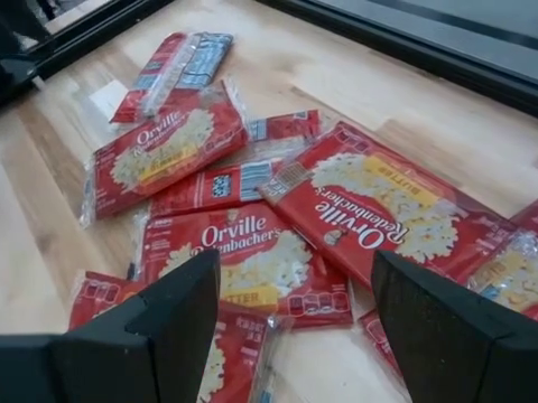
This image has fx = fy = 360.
To grasp the red popcorn bag at (365,203), the jaws have to slide right.
The remaining forward travel before the fingers are even with the red popcorn bag at (365,203) is 0.169 meters.
